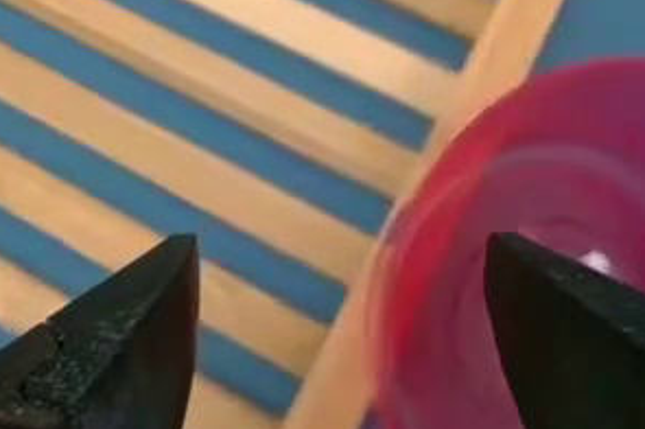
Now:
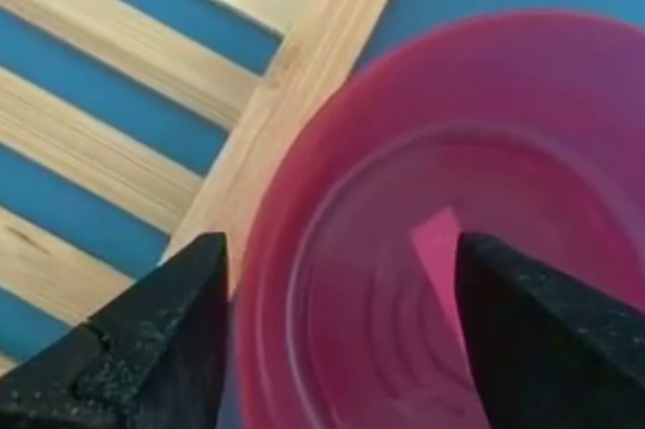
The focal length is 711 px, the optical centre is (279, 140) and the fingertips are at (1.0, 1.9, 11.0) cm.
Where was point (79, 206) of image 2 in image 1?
[270, 260]
